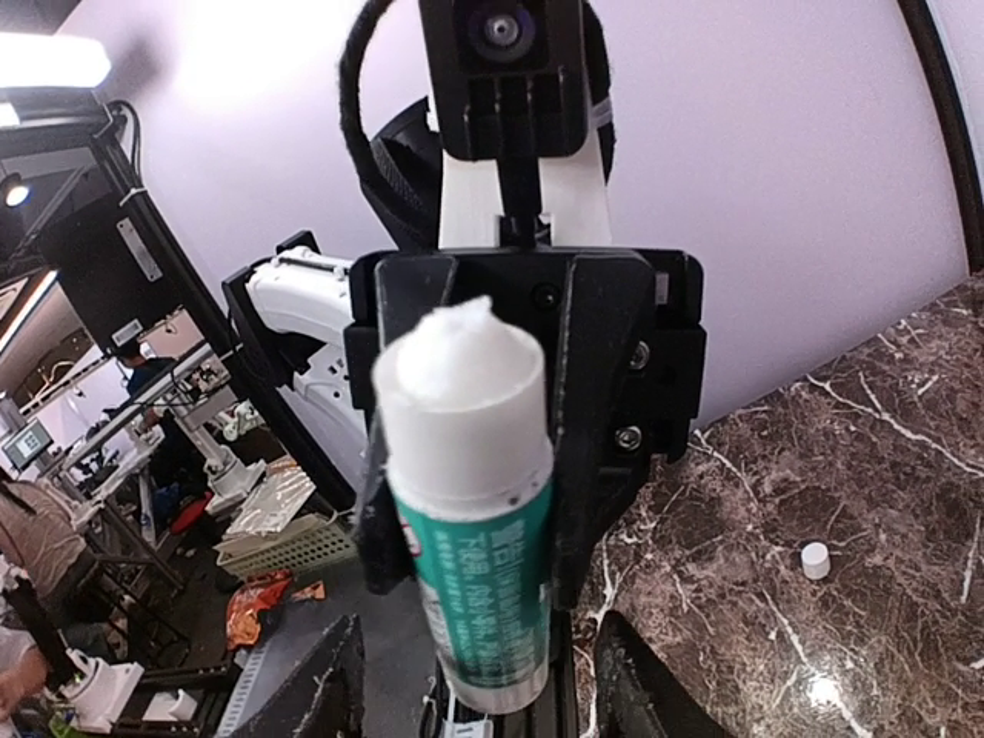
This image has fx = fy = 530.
To push the small white cap at (815, 557) off the farther of the photo's left and right edges, which side of it do I poke, left or right? Format: JSON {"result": "right"}
In photo terms, if a rope tied to the small white cap at (815, 557) is pulled rightwards, does the small white cap at (815, 557) move away from the centre or toward the centre? Format: JSON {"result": "away from the centre"}
